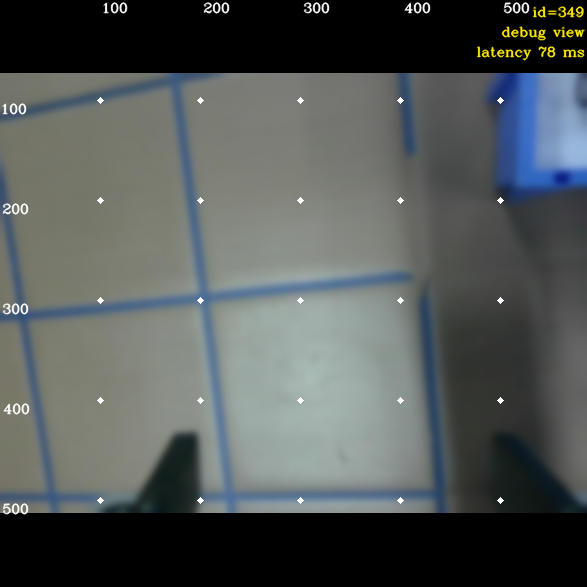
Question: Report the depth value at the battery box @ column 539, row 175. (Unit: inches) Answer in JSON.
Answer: {"value_in": 13.3}

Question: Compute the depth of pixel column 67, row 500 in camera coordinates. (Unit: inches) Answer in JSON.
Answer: {"value_in": 24.2}

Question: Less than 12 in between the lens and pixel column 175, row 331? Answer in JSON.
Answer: {"value": false}

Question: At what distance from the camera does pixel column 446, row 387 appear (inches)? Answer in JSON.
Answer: {"value_in": 19.6}

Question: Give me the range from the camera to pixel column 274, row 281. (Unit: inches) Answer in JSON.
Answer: {"value_in": 20.7}

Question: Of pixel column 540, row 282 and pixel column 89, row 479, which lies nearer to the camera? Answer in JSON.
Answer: {"value": "pixel column 540, row 282"}

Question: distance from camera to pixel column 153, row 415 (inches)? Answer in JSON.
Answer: {"value_in": 22.6}

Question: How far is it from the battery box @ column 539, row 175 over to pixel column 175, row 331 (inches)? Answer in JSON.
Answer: {"value_in": 15.9}

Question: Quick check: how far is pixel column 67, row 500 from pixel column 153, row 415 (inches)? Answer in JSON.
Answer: {"value_in": 6.9}

